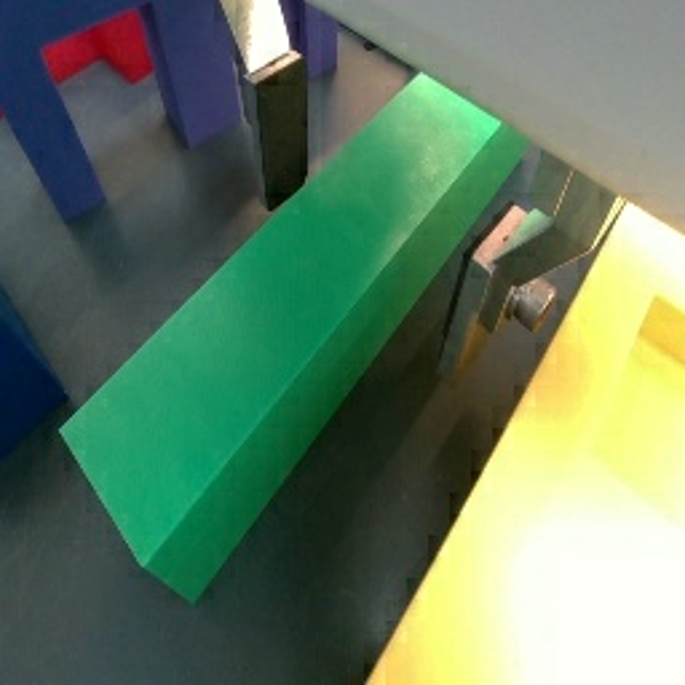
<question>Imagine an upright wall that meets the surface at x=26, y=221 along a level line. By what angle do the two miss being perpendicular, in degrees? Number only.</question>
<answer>0</answer>
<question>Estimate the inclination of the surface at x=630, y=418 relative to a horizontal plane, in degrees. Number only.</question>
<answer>12</answer>
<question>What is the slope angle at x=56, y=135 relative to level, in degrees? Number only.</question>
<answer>85</answer>
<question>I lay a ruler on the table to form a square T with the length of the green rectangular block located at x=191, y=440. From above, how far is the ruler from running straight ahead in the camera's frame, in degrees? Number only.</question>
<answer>49</answer>
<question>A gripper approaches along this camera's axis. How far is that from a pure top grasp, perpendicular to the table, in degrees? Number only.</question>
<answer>34</answer>
